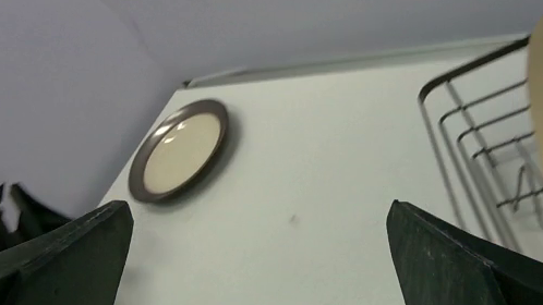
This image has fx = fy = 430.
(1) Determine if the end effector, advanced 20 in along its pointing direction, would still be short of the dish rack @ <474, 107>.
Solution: No
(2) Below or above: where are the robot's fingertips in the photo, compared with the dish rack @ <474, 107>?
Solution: Below
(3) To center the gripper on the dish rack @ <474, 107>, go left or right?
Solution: right
